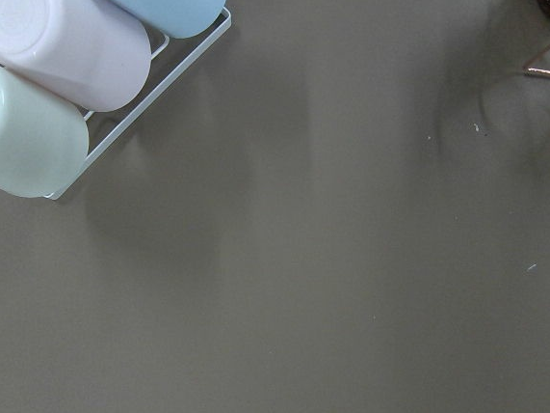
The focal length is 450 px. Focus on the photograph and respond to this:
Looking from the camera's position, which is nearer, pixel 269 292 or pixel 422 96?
pixel 269 292

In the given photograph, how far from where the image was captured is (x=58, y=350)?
376 millimetres

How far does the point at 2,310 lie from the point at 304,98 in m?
0.321

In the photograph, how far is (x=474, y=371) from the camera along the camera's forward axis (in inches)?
15.42

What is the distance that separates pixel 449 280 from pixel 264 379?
18.6cm

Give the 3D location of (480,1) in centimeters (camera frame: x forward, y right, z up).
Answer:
(43.4, 19.7, 19.7)

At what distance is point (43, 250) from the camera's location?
1.264 ft

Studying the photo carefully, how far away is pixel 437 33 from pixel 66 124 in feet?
1.110

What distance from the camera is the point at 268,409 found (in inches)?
14.91

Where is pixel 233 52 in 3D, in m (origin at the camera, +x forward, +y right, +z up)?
(0.415, -0.038, 0.141)

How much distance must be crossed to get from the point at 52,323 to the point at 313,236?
23.6 cm

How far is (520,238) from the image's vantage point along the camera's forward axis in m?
0.408

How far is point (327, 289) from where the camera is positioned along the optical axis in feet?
1.291

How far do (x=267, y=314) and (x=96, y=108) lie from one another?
21.4cm

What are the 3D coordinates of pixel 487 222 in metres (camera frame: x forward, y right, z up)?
(0.408, 0.194, -0.015)

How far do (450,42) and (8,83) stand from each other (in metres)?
0.371

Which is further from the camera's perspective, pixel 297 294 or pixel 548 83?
pixel 548 83

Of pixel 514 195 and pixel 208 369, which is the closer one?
pixel 208 369

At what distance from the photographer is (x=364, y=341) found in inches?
15.35

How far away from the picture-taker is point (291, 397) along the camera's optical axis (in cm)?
38.1

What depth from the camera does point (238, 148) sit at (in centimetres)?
40.5
